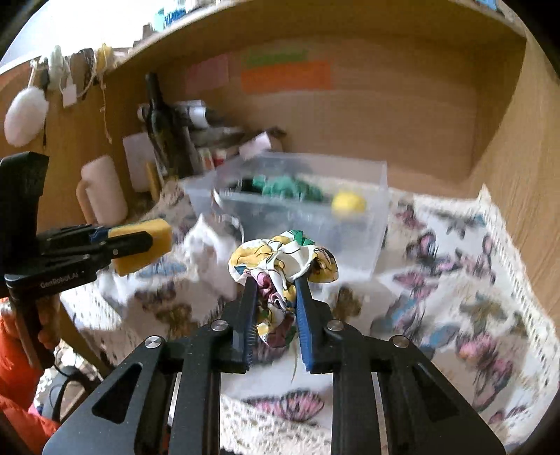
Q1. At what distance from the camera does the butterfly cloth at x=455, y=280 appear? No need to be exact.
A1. Roughly 182 millimeters

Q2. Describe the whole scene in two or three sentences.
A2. A table covered with a patterned, lace-edged cloth stands inside a wooden enclosure, with a pale open box holding green and yellow items on it. Black gripper fingers reach in from the bottom of the view, and another black gripper is visible on the left. A dark bottle and other items stand along the left side, with more things on and hanging from the ledge above.

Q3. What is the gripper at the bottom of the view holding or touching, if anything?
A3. It is holding a crumpled white piece of fabric with a multicoloured print.

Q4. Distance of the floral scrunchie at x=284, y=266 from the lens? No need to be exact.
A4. Roughly 126 millimeters

